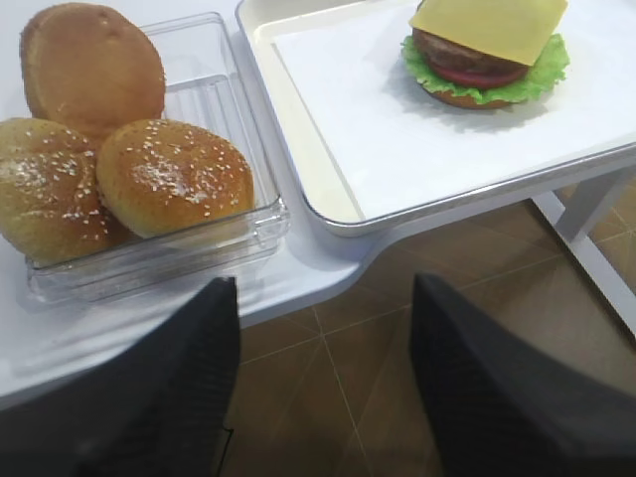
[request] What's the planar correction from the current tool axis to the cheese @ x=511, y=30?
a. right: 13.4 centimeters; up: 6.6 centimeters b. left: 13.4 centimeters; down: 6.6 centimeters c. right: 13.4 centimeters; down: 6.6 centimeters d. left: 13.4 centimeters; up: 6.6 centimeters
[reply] a
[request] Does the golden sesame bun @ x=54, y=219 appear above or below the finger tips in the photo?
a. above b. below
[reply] a
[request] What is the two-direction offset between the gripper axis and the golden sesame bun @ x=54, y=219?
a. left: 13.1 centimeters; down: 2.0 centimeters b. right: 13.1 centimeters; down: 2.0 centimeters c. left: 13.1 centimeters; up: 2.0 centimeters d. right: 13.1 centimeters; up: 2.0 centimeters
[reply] a
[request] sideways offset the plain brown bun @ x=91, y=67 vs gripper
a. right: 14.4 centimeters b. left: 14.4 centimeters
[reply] b
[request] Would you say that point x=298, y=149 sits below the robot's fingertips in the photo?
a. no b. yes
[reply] a
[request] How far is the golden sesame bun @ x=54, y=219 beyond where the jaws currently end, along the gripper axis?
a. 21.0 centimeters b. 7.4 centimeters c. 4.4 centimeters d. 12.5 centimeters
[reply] d
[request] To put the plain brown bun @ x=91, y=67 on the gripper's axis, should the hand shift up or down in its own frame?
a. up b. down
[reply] a
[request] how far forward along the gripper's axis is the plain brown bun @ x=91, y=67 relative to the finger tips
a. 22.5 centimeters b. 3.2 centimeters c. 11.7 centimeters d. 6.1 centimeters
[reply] a
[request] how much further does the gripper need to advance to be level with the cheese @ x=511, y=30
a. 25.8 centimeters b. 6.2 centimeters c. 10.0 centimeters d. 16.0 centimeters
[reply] a
